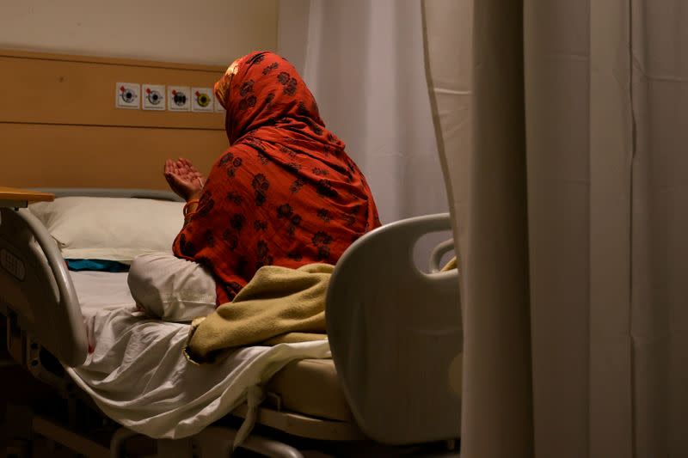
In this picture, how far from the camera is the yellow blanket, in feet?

Looks like 10.0 feet.

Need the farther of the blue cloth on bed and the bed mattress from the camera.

The blue cloth on bed, I'd say.

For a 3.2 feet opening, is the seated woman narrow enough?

yep

